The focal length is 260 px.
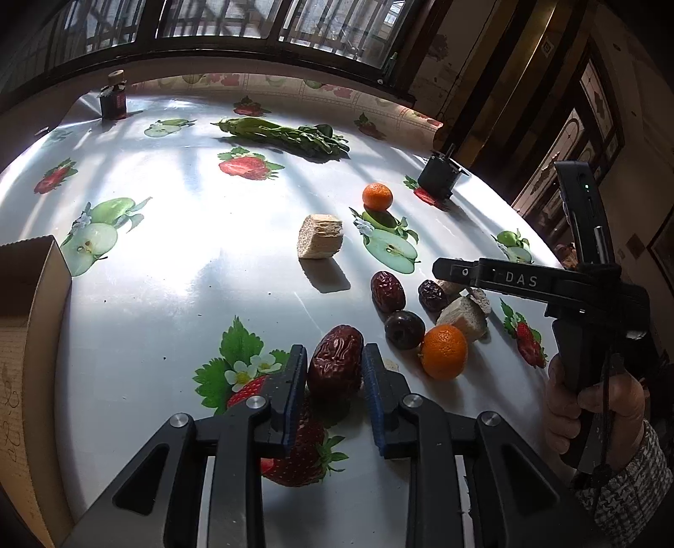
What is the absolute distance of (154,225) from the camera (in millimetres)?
158

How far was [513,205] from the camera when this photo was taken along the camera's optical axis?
2118 mm

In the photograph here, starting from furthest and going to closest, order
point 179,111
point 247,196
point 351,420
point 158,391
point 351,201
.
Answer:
point 179,111 > point 351,201 > point 247,196 > point 351,420 > point 158,391

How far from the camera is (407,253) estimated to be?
9.39 inches

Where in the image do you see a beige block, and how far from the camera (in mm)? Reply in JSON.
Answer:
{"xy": [319, 241], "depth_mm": 170}

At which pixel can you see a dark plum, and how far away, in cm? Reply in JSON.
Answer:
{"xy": [404, 329], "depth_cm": 15.4}

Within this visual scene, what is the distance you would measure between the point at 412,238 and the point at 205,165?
0.23 m

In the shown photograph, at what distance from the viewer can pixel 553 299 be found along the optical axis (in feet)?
0.34

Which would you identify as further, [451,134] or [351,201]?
[451,134]

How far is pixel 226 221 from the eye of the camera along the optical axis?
184mm

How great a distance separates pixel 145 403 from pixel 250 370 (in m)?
0.06

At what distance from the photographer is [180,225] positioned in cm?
16.7

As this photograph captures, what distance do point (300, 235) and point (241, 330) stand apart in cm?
8.4

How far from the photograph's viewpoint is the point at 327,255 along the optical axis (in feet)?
0.60

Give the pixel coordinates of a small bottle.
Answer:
(113, 98)

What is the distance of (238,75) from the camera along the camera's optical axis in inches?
14.58

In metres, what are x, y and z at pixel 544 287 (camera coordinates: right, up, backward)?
(0.112, -0.002, -0.107)

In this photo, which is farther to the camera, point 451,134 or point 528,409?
point 451,134

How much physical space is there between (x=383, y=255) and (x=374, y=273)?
28 millimetres

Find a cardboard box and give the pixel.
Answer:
(30, 320)

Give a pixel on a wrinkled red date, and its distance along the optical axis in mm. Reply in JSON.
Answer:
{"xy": [335, 361], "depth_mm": 114}

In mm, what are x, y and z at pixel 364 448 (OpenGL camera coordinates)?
(15, -85, -114)
